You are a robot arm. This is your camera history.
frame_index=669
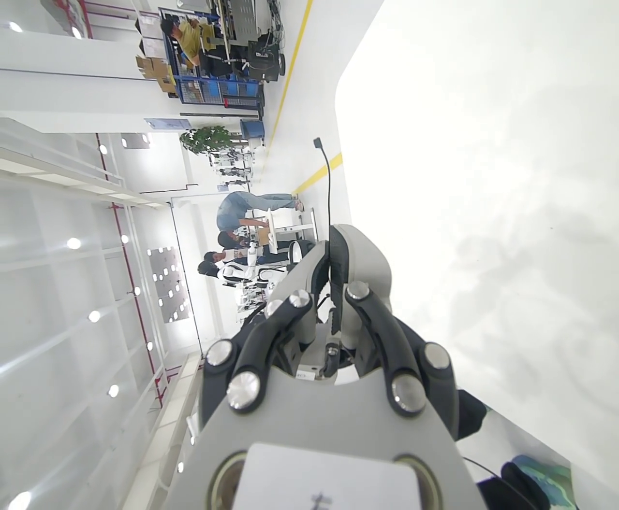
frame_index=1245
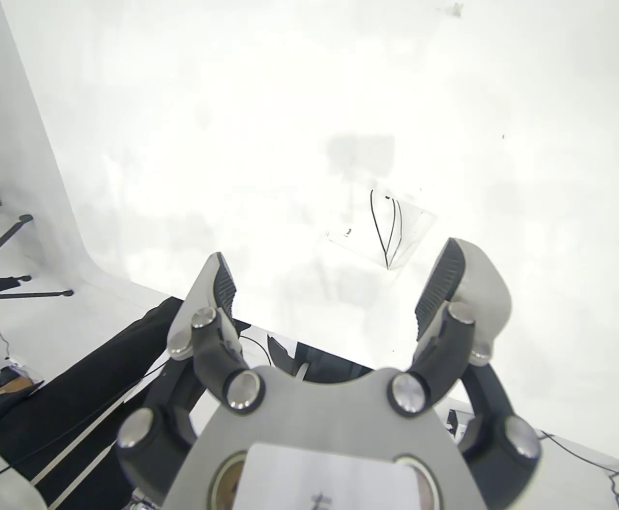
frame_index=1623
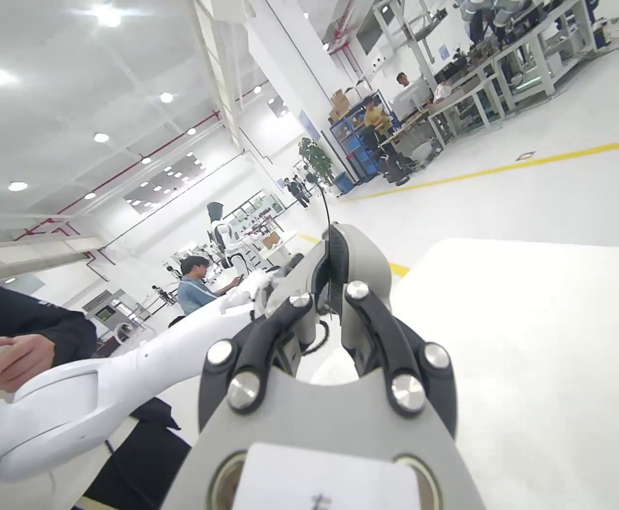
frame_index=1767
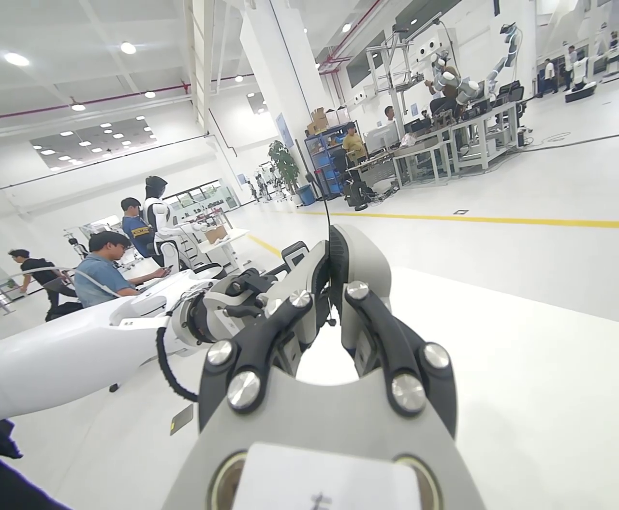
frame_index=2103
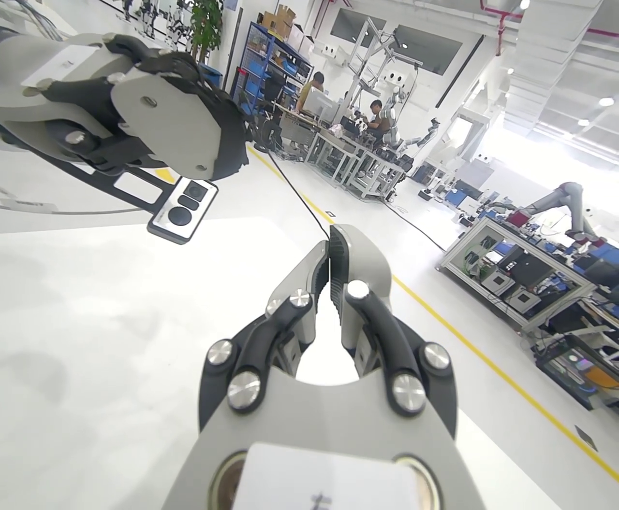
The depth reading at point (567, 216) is 2.86 m.
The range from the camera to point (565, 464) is 1.31 m.
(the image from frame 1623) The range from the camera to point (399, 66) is 4.67 m.
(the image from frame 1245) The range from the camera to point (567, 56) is 0.16 m.
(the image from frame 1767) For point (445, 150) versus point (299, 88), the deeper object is point (299, 88).
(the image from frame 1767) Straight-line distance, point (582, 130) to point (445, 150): 1.88 m.
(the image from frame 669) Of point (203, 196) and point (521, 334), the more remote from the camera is point (203, 196).
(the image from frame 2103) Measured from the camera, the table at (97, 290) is 0.33 m away.
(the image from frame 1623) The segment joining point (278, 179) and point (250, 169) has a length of 0.91 m.
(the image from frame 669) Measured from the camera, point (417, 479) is 0.05 m away.
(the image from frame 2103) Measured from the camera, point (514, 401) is 1.57 m away.
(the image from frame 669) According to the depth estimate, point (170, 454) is 3.91 m from the camera.
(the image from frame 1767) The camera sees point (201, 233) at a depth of 2.89 m.
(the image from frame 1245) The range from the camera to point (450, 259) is 0.09 m.
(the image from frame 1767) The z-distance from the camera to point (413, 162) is 4.02 m.
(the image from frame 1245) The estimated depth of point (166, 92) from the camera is 0.25 m.
